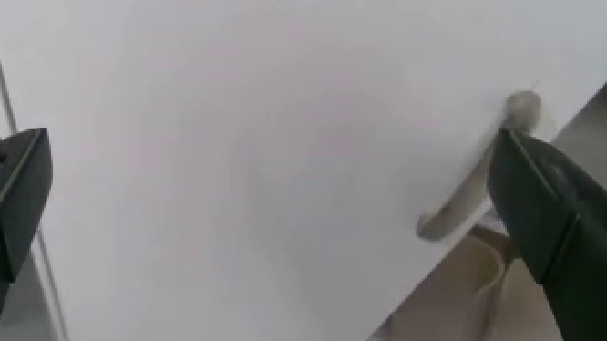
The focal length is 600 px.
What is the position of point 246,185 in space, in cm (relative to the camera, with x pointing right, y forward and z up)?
(-3.6, 37.5, -0.9)

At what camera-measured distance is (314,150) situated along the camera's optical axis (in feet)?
1.092

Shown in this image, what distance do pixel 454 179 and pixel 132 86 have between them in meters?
0.184

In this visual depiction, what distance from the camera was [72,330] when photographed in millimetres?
687

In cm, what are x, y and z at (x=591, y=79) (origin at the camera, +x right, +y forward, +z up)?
(11.3, 25.1, 3.6)

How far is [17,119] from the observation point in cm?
39.3

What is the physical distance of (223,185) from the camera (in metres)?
0.381

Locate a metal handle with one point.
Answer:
(474, 197)

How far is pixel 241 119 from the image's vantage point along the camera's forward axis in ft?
1.082

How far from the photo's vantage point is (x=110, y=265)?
52.0 centimetres

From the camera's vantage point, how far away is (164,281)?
20.12 inches

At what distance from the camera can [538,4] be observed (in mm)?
235
